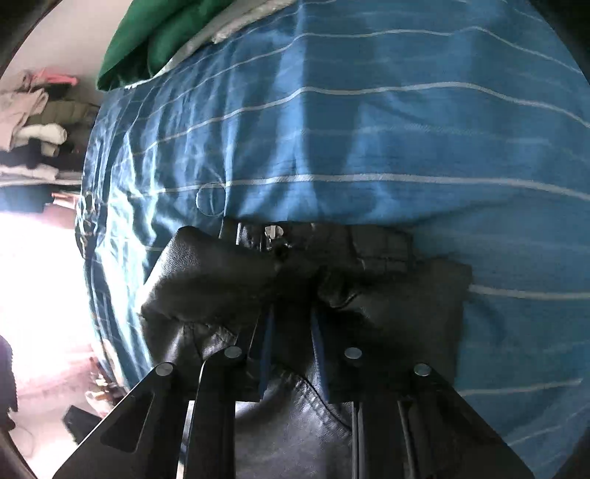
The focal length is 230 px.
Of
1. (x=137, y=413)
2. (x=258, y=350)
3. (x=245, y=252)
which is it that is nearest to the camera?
(x=137, y=413)

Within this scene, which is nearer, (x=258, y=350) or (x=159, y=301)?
(x=258, y=350)

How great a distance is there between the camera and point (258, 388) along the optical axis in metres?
0.06

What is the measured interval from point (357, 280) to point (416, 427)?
0.07 metres

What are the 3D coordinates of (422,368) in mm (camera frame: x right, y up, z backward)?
(43, -39, -61)

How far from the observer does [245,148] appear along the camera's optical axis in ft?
0.49

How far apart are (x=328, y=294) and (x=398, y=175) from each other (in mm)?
72

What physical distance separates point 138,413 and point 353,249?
0.11 metres

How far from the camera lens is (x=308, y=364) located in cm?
10.0

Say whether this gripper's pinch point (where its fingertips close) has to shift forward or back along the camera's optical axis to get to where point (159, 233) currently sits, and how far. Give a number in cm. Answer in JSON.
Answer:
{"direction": "forward", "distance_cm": 6.5}

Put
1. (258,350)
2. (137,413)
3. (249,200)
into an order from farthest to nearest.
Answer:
(249,200)
(258,350)
(137,413)

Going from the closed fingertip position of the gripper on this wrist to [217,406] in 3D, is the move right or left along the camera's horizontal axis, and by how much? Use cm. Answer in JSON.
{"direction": "left", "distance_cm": 2.2}

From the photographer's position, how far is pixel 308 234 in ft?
0.36

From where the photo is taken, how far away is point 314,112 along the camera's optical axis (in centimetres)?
12.5

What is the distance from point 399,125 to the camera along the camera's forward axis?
0.11 metres

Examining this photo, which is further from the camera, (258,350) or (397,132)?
(397,132)

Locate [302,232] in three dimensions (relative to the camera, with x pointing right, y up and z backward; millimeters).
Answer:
(4, 9, -111)

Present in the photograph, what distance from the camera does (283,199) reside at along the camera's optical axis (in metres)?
0.14

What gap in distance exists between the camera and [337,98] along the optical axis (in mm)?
119

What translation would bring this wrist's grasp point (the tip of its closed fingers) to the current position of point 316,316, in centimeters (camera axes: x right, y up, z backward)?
(0.8, 0.9, 3.5)

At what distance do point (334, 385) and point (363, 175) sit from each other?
4.06 inches

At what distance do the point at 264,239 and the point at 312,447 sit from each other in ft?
0.37

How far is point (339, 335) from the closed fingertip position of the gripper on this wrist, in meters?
0.05

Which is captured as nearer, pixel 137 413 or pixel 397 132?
pixel 137 413

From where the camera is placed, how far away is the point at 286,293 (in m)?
0.11

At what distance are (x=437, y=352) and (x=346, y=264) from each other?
66mm

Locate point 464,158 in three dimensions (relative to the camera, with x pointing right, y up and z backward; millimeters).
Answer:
(91, 50, -90)
